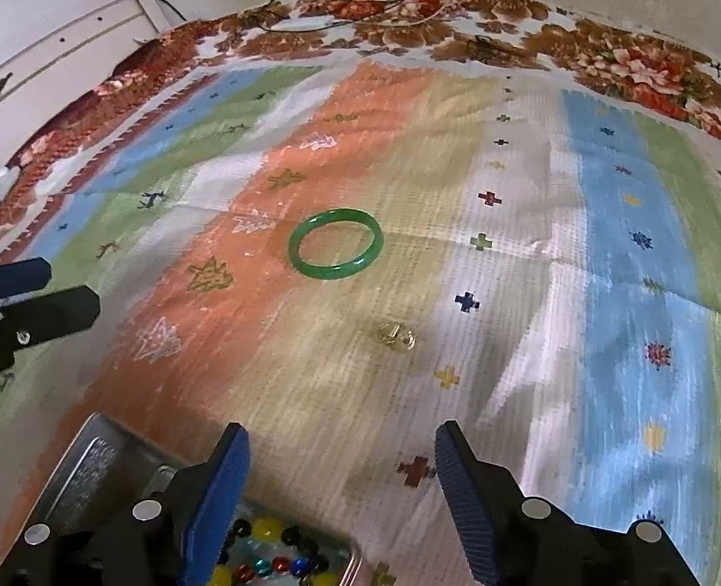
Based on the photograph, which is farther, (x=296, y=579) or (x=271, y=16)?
(x=271, y=16)

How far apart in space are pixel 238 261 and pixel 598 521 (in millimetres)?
306

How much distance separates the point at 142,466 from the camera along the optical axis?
0.569ft

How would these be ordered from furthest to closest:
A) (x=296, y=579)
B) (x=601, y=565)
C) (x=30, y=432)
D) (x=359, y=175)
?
(x=359, y=175), (x=30, y=432), (x=296, y=579), (x=601, y=565)

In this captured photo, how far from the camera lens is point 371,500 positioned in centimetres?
18.3

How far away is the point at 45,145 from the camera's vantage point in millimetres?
603

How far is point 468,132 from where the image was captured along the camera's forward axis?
411 mm

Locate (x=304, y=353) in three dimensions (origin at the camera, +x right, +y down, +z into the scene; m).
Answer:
(-0.035, 0.037, 0.247)

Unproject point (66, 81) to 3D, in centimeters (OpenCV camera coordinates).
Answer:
(-76.5, -59.3, 73.7)

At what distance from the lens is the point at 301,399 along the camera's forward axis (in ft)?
0.74

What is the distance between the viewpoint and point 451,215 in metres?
0.32

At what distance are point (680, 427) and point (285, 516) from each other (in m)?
0.24

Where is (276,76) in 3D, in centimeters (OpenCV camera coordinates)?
(-13.8, -37.5, 60.6)

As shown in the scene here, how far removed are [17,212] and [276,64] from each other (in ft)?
1.73

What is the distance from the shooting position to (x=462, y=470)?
91 millimetres

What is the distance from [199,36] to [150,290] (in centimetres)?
92.7

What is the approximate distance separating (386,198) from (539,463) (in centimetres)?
24.1

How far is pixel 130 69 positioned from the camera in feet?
2.66

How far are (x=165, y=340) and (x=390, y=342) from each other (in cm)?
15.8

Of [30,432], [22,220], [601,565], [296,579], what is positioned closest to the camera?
[601,565]

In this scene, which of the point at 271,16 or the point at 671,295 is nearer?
the point at 671,295

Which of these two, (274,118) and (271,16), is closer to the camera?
(274,118)

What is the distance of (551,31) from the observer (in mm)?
620
